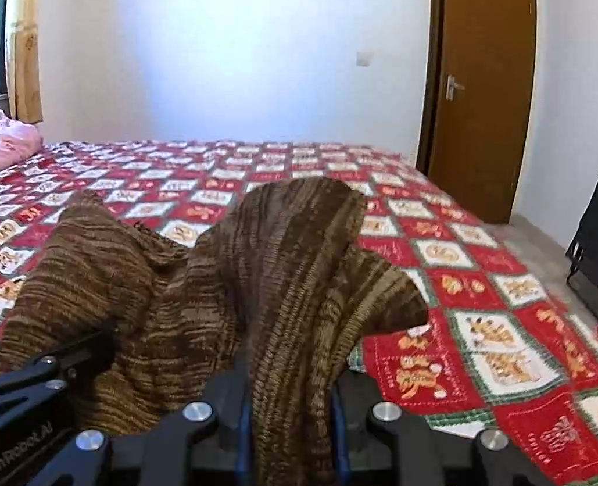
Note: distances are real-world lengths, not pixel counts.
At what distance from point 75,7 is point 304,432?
7.876ft

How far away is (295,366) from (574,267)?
1.898 m

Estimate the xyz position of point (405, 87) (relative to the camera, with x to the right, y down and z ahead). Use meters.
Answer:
(0.618, -0.898, 1.856)

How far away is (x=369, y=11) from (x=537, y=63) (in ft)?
3.697

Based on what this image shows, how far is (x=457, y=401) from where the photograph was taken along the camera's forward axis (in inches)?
9.21

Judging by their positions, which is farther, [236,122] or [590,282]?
[236,122]

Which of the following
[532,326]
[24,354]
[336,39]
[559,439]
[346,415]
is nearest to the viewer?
[346,415]

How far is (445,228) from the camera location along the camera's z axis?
0.561 m

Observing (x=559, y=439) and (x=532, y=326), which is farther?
(x=532, y=326)

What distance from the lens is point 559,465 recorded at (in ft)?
0.516

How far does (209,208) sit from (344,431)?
0.538 metres

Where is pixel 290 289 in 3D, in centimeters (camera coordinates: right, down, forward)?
(-0.2, 1.3, 9.7)

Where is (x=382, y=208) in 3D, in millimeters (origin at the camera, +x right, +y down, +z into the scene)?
(147, -61, 620)

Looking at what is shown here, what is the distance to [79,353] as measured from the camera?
0.128 meters

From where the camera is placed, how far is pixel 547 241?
1.781 metres

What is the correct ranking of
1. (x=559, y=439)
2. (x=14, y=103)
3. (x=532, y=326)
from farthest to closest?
1. (x=14, y=103)
2. (x=532, y=326)
3. (x=559, y=439)

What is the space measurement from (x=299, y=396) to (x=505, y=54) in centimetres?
233.1

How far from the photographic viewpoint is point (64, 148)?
112.7 cm

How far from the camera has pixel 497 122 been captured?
1.851 metres

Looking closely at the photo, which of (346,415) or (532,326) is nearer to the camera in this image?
(346,415)

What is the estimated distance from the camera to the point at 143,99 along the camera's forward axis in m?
1.790

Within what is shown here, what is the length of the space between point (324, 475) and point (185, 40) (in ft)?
6.831

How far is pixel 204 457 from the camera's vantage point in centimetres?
6.2
